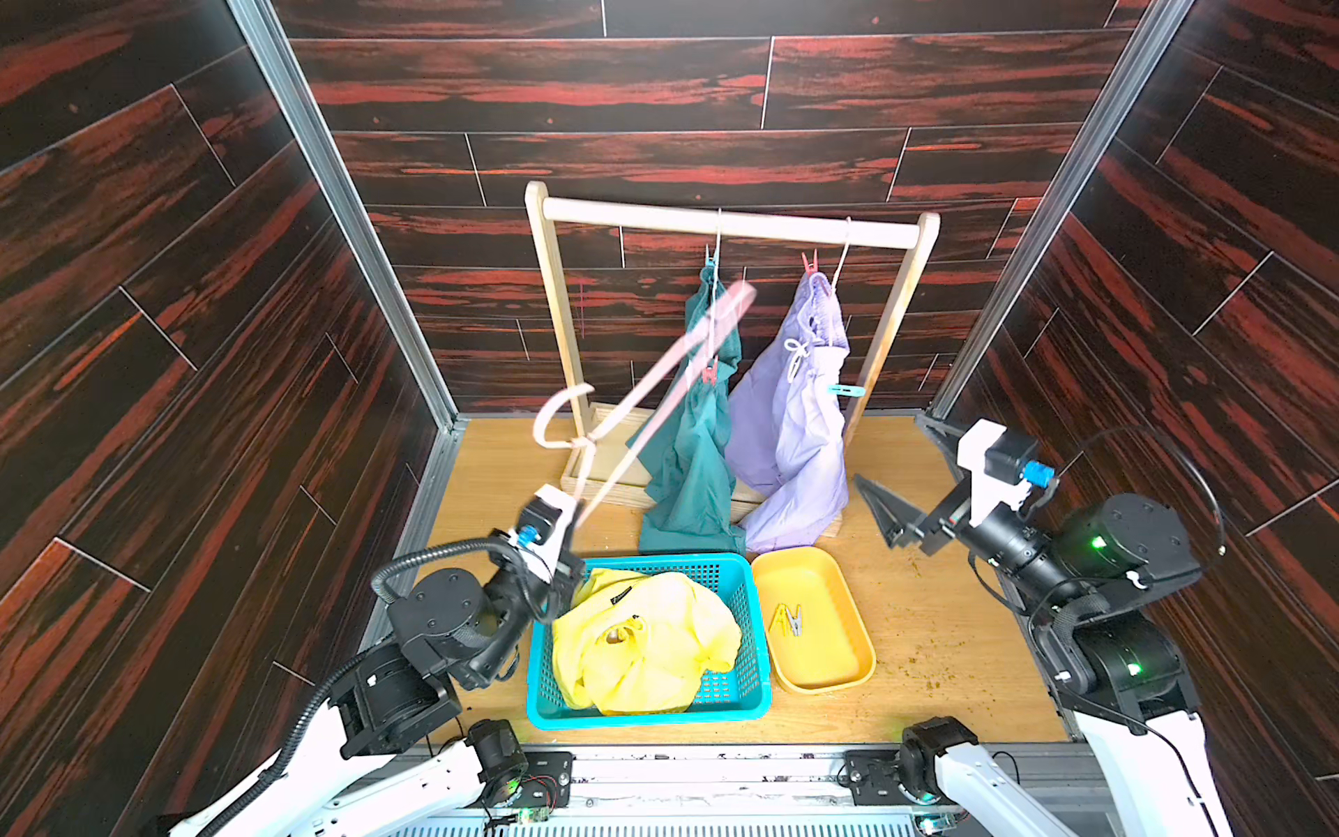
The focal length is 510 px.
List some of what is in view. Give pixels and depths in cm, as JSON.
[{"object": "yellow clothespin", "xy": [781, 621], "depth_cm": 89.4}, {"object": "yellow plastic tray", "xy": [816, 628], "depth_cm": 88.8}]
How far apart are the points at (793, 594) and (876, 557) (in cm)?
18.7
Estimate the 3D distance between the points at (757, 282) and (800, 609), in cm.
60.6
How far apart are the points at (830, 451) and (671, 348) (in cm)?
31.0
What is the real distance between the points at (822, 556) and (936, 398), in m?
0.567
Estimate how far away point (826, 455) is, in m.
0.699
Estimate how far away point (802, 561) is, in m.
0.913
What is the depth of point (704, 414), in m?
0.690
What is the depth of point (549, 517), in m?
0.434
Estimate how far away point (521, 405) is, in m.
1.250
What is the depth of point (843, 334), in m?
0.829
